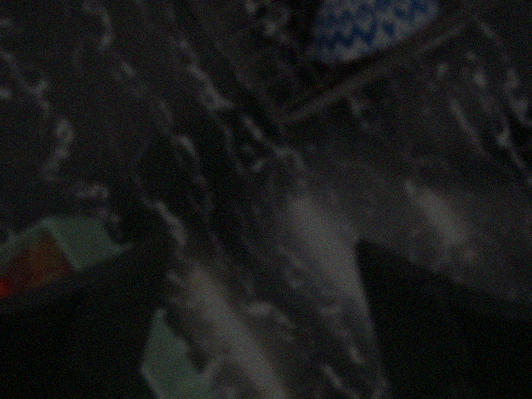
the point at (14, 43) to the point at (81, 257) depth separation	8.1 cm.
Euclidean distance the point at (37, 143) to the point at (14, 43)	10.7 cm.
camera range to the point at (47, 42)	33.4 cm.
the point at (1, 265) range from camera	26.6 cm.
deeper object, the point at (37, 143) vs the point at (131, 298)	The point at (37, 143).
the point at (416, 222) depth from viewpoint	36.2 cm.
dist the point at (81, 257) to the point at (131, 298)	17.6 cm.
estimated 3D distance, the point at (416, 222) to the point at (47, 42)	44.1 cm.
